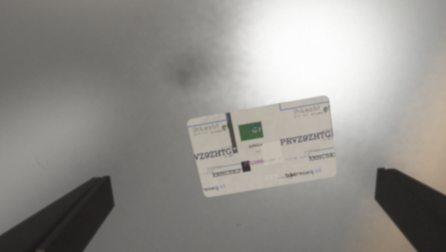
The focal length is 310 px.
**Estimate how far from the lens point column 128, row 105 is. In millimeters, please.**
186 millimeters, roughly.

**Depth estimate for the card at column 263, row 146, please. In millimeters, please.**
That's 191 millimeters.

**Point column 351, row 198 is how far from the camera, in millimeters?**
202 millimeters or so.

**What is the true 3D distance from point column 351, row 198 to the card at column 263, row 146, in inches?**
Just about 2.7 inches.

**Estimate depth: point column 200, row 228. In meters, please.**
About 0.213 meters.

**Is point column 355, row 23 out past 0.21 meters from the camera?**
No.

